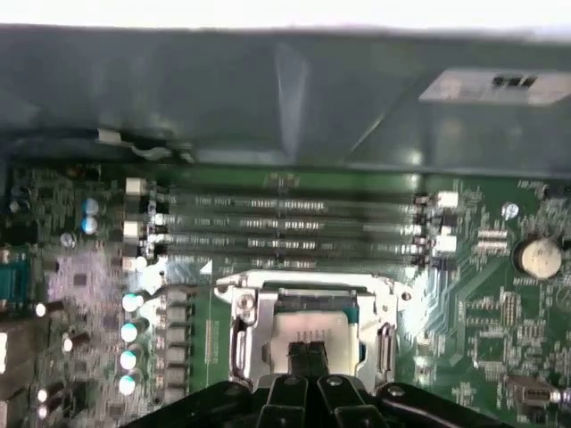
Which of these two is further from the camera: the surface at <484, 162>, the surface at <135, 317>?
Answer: the surface at <135, 317>
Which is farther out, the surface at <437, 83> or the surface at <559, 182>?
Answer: the surface at <559, 182>
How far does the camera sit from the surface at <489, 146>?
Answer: about 12.5 centimeters
